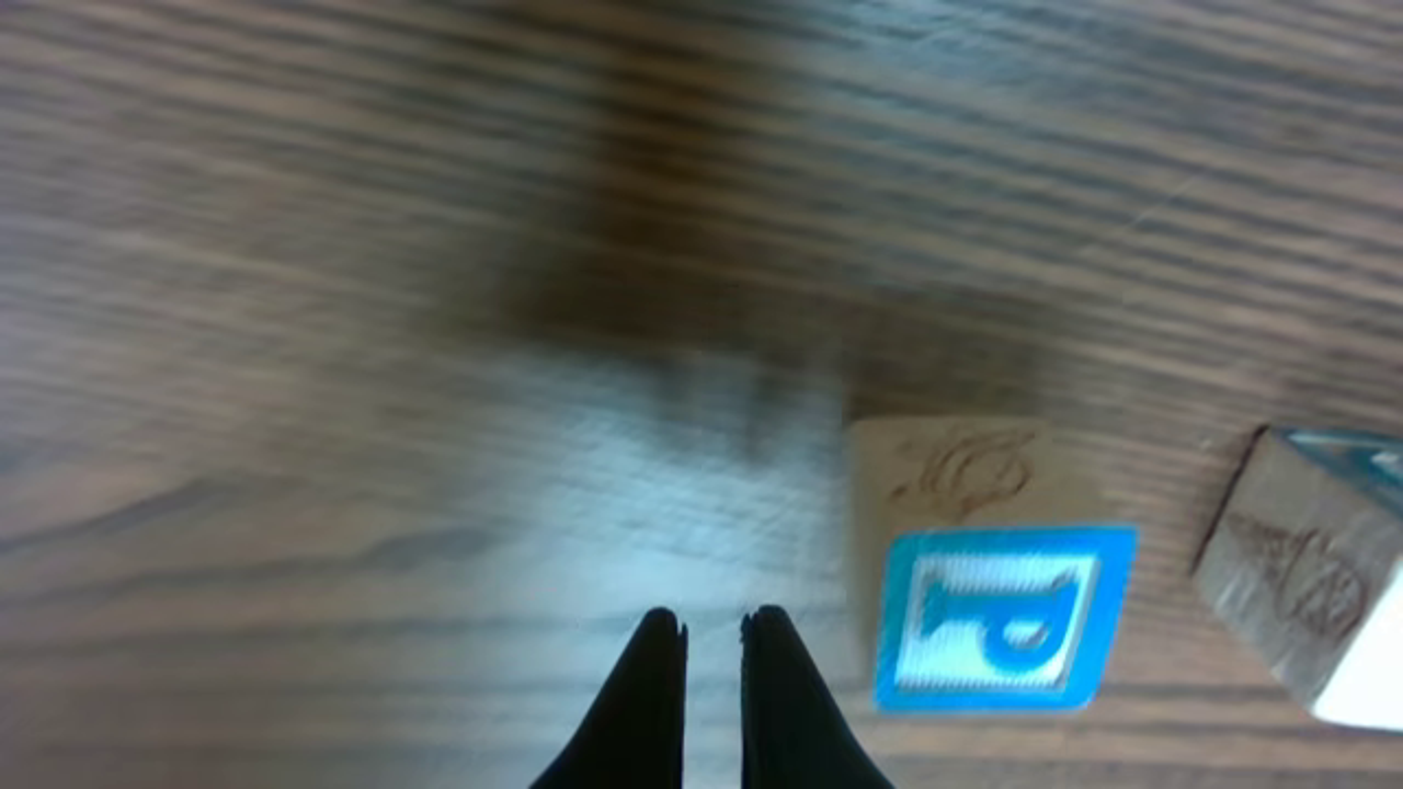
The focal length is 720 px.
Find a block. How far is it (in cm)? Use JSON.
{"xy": [1303, 551], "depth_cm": 10.0}
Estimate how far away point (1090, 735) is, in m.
0.139
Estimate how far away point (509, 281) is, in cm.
10.3
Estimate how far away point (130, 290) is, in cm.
10.5
